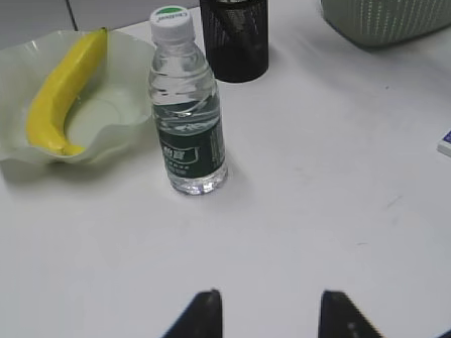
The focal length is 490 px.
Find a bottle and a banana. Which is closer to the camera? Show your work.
Bottle: at (183, 88), depth ≈ 39.7 cm
Banana: at (69, 78), depth ≈ 54.7 cm
Depths: 39.7 < 54.7
Closer to the camera: bottle
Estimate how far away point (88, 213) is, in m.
0.469
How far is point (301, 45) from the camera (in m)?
0.654
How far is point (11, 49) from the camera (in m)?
0.559
